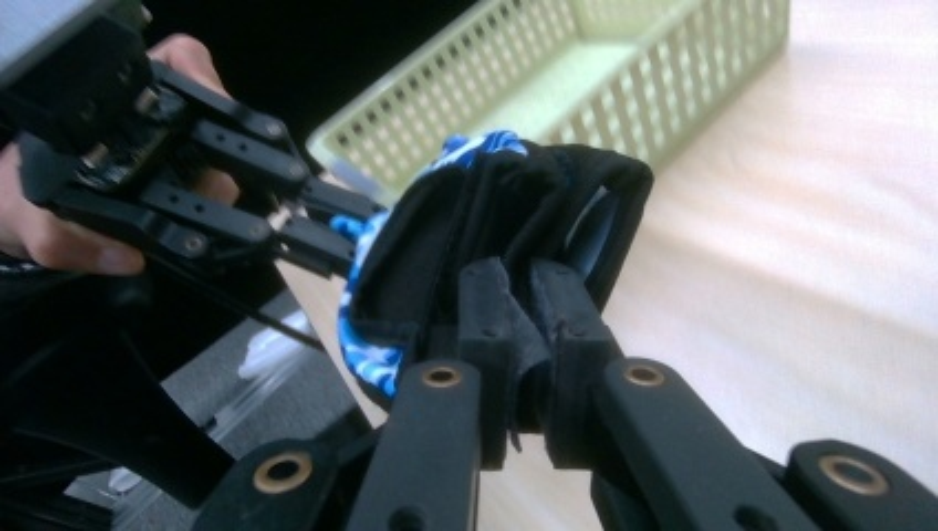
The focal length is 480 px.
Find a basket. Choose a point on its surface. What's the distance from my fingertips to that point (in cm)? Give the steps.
Where the fingertips would meet: at (505, 302), depth ≈ 11.2 cm
Basket: at (607, 74), depth ≈ 23.7 cm
Ahead = object depth - fingertip depth = 23.7 - 11.2 = 12.5 cm
Right of the fingertips ≈ 6.0 cm
Down from the fingertips ≈ -10.4 cm
Distance = sqrt(ahead^2 + right^2 + down^2) = sqrt(12.5^2 + 6.0^2 + (-10.4)^2) = 17.3 cm
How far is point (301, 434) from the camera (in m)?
1.188
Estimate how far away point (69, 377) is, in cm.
39.4
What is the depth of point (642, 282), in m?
0.248
